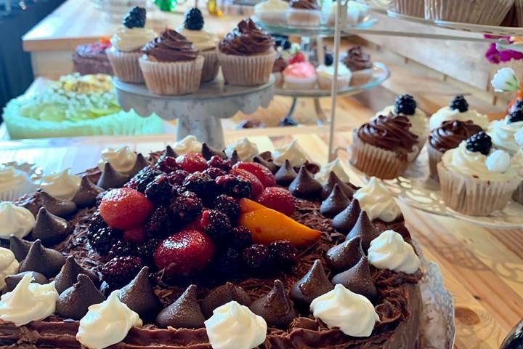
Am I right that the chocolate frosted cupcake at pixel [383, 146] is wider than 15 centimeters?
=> No
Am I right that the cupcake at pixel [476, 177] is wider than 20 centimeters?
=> No
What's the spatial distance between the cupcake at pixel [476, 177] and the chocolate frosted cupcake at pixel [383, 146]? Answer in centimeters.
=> 11.0 centimeters
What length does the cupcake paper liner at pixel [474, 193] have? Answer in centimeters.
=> 6.1 centimeters
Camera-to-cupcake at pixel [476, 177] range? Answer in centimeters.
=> 70.8 centimeters
